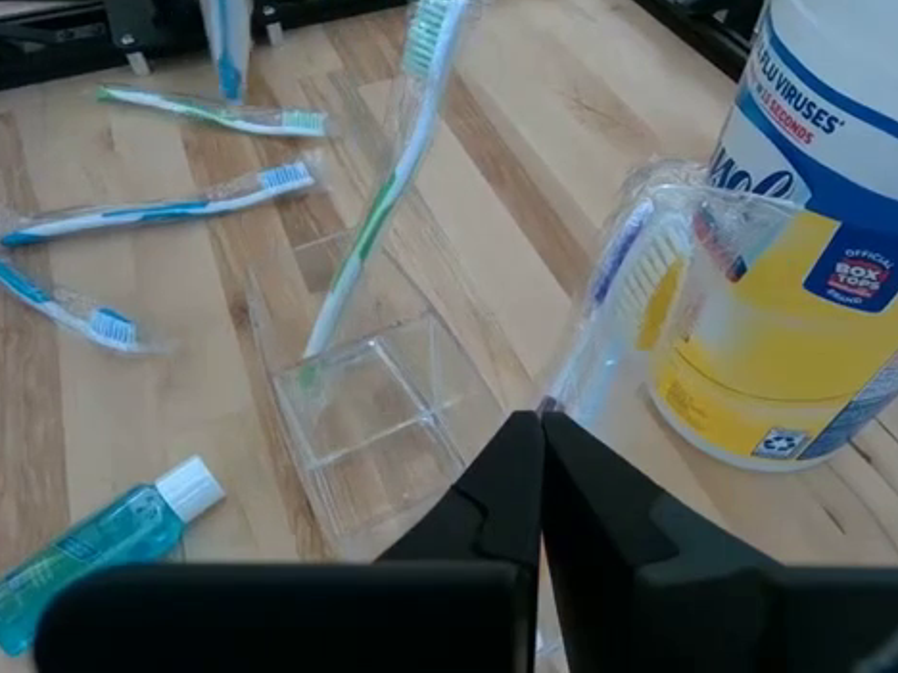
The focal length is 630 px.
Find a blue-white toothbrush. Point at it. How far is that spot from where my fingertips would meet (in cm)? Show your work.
Where the fingertips would meet: at (539, 437), depth ≈ 10.9 cm
Blue-white toothbrush: at (281, 181), depth ≈ 39.3 cm
Ahead = object depth - fingertip depth = 39.3 - 10.9 = 28.4 cm
Right of the fingertips ≈ -13.6 cm
Down from the fingertips ≈ -11.4 cm
Total distance = √(ahead² + right² + down²) = √(28.4² + (-13.6)² + (-11.4)²) = 33.5 cm
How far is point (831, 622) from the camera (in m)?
0.036
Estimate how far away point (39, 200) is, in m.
0.391
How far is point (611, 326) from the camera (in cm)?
15.2
